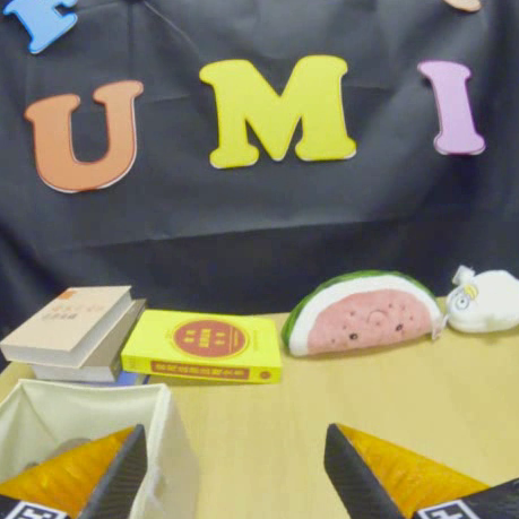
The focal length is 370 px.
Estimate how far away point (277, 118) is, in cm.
80.8
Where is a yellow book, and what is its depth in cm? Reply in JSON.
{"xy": [205, 346], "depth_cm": 59.8}
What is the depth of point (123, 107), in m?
0.82
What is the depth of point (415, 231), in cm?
87.6
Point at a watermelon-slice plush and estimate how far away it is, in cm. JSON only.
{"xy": [363, 313], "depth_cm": 60.1}
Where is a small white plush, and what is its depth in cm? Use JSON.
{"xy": [490, 299], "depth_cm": 58.6}
